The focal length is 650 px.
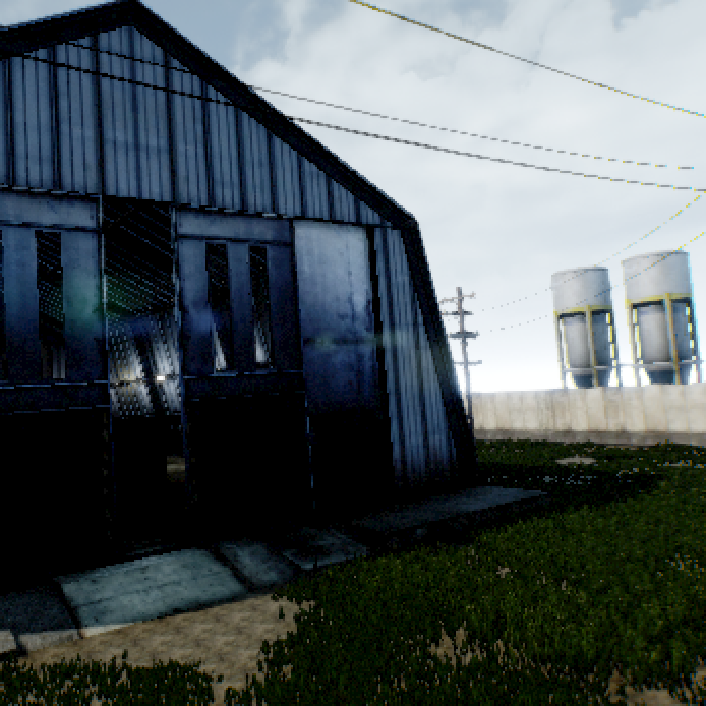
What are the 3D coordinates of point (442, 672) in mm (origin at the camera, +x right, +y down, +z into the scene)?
(1465, 5497, 11720)

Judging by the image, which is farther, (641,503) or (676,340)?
(676,340)

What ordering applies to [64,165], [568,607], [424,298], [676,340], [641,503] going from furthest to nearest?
[676,340], [424,298], [641,503], [64,165], [568,607]

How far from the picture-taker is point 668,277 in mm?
47797

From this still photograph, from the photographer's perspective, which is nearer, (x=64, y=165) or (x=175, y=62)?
(x=64, y=165)

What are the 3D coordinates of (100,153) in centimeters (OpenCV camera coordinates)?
(-760, -601, 1855)

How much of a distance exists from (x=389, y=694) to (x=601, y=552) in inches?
377

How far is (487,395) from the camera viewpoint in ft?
170

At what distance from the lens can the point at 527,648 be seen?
12.6m

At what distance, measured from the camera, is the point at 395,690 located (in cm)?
1115

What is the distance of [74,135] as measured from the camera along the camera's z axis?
1808 centimetres

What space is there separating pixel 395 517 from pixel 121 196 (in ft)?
44.5

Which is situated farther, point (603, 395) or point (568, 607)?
point (603, 395)

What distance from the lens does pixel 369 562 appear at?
59.9 feet

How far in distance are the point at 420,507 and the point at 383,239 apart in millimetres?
10236

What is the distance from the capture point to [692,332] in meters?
49.6

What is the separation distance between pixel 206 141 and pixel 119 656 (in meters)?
15.4

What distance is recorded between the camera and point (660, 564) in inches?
673

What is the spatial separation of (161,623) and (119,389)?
1746 inches

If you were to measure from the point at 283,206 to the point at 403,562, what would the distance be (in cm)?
1245

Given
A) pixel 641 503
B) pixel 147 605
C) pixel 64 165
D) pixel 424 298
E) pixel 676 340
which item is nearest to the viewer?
pixel 147 605

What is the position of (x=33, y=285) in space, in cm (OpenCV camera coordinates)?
(-880, -187, 1687)

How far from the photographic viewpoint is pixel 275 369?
2180 cm
